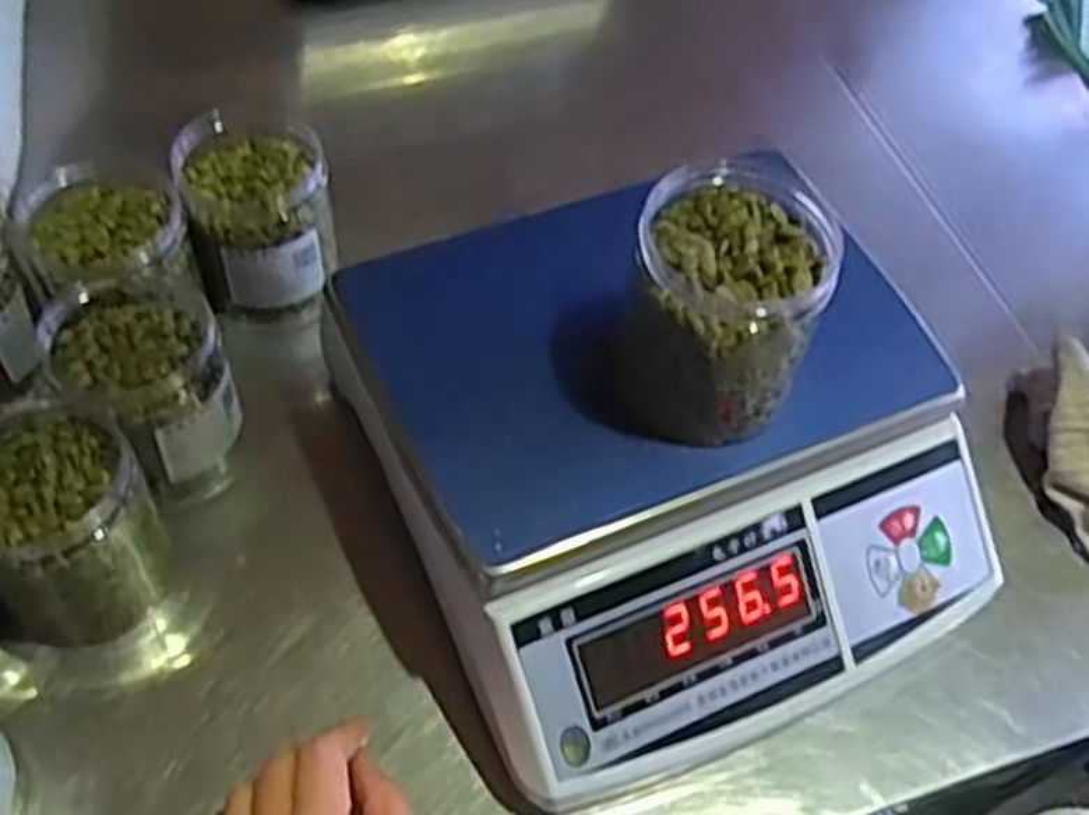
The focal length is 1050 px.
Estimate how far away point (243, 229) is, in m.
0.595
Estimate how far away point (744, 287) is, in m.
0.430
